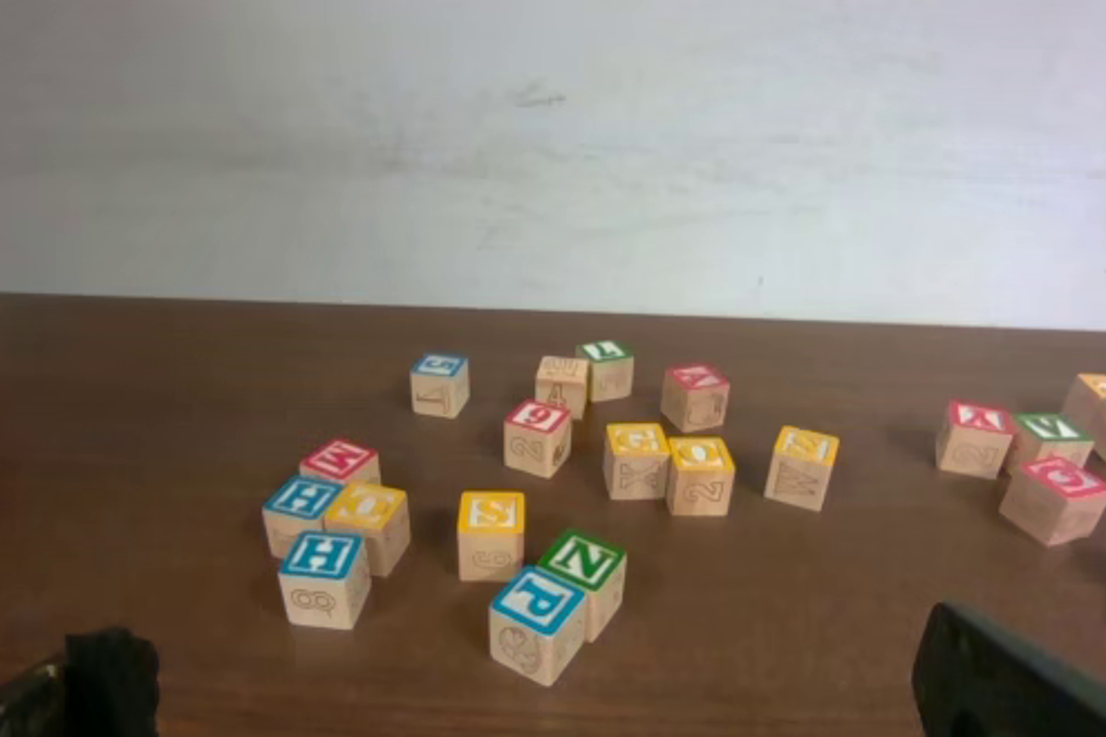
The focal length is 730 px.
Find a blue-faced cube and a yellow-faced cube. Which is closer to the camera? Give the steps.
Blue-faced cube: at (540, 605), depth ≈ 29.0 cm
Yellow-faced cube: at (634, 455), depth ≈ 38.3 cm
Depths: 29.0 < 38.3
Closer: blue-faced cube
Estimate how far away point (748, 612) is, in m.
0.326
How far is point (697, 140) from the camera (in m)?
0.547
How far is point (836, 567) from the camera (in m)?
0.351
